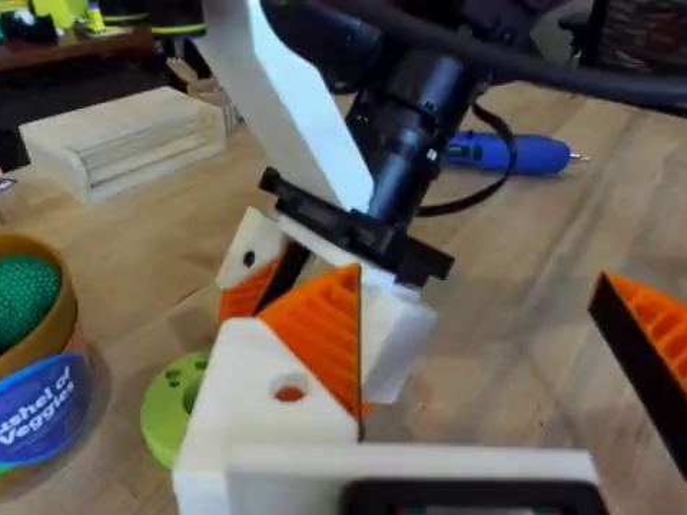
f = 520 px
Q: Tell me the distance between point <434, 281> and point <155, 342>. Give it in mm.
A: 234 mm
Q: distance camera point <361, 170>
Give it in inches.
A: 9.3 in
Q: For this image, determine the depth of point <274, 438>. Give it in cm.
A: 10.1 cm
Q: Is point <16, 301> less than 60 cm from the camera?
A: Yes
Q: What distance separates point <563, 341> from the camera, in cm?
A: 40.4 cm
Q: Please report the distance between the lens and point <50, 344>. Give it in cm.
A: 26.9 cm
